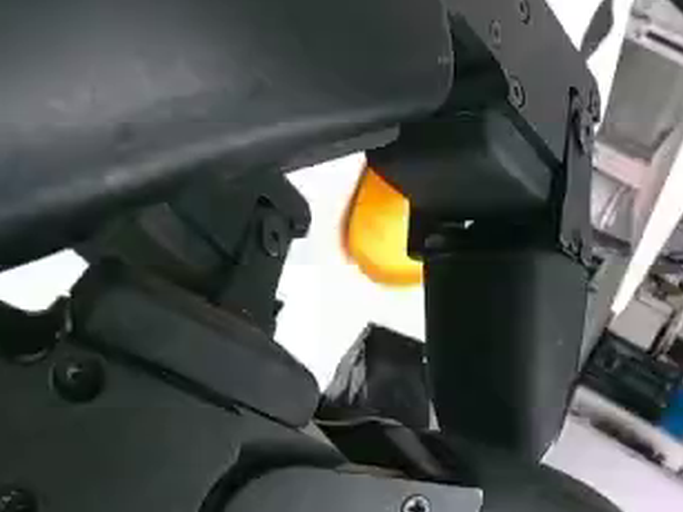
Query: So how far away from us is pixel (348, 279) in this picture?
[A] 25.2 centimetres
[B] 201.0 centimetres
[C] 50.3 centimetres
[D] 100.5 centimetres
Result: [C] 50.3 centimetres
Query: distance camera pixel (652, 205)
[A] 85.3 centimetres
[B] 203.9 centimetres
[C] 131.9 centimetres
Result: [C] 131.9 centimetres
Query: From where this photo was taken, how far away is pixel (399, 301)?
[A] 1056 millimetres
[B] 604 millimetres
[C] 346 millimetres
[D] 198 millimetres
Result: [B] 604 millimetres
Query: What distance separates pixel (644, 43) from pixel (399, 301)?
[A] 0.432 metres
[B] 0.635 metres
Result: [B] 0.635 metres
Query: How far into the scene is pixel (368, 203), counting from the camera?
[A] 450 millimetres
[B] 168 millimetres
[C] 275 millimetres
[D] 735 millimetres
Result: [A] 450 millimetres
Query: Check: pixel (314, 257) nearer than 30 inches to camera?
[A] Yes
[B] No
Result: [A] Yes
